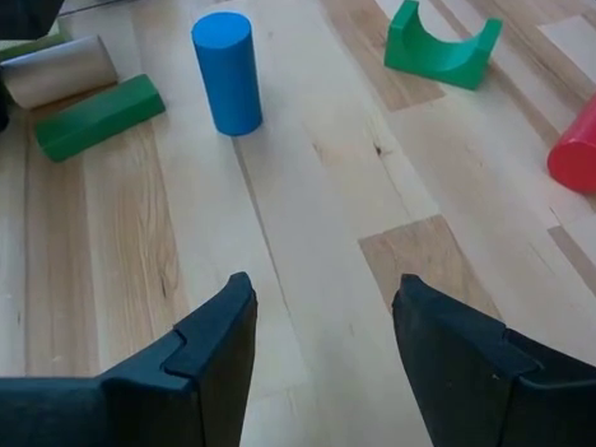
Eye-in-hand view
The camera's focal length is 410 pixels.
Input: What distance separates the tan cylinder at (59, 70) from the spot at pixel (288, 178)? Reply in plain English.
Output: It's about 15.7 cm.
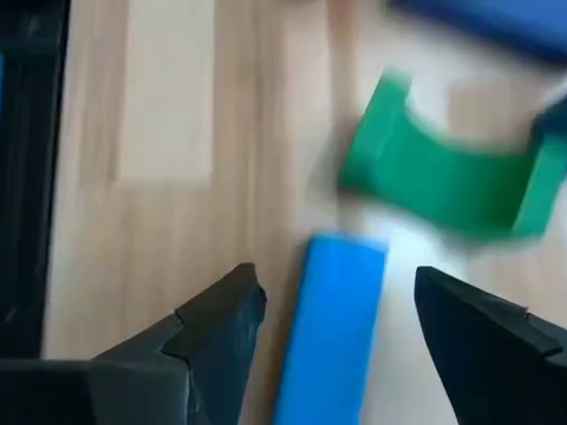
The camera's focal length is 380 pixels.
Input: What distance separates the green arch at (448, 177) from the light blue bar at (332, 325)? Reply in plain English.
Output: It's about 6.1 cm.
